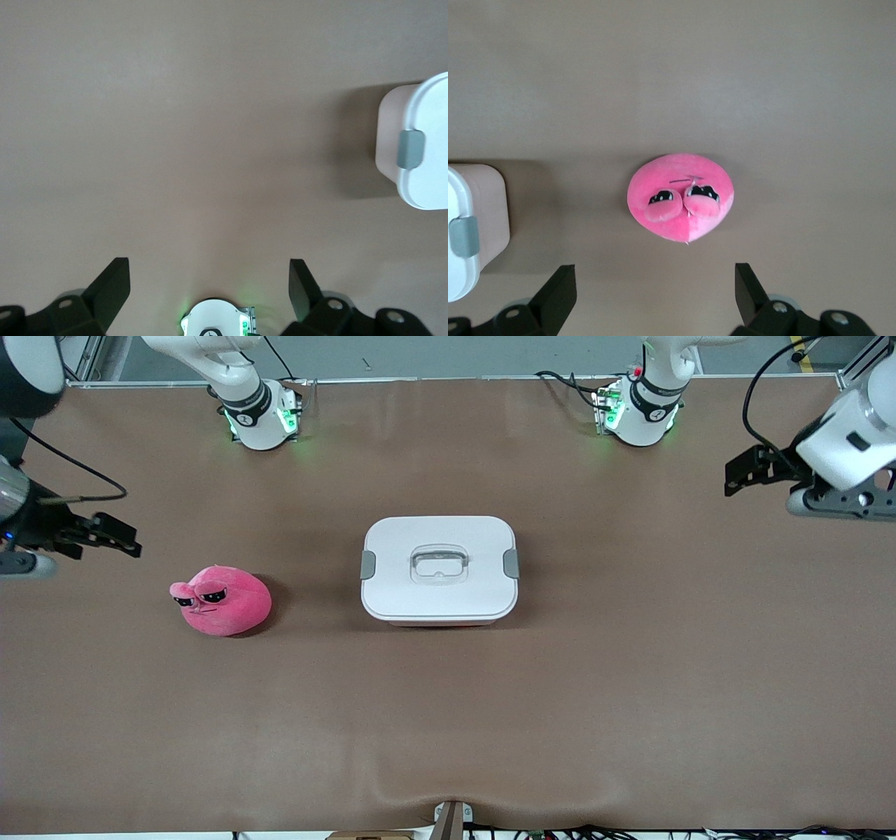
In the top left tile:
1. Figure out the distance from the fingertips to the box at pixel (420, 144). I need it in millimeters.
447 millimeters
